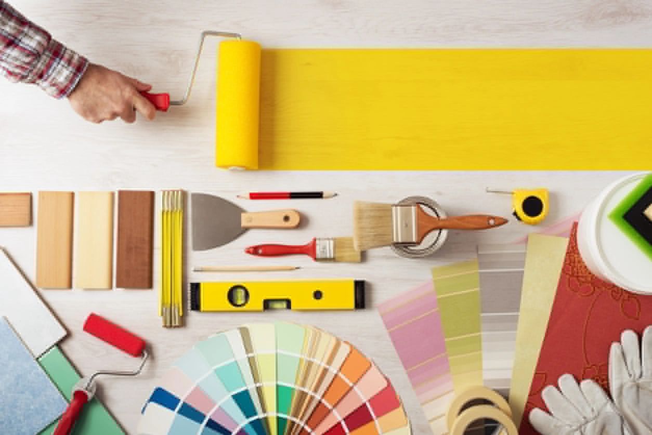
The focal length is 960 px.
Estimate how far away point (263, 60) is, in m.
1.722
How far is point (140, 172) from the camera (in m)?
1.702
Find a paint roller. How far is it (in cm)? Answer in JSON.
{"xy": [231, 100], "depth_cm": 164.6}
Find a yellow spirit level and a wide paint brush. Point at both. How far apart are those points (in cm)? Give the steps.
Yellow spirit level: pixel (277, 296), depth ≈ 167.3 cm
Wide paint brush: pixel (407, 224), depth ≈ 159.3 cm
Gap across the image ≈ 25.4 cm
Depth gap = 167.3 - 159.3 = 8.0 cm
Straight-line distance = √(gap across the image² + depth gap²) = √(25.4² + 8.0²) = 26.6 cm
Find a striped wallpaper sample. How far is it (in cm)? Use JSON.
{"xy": [500, 310], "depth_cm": 167.4}
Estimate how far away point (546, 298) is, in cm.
167.5
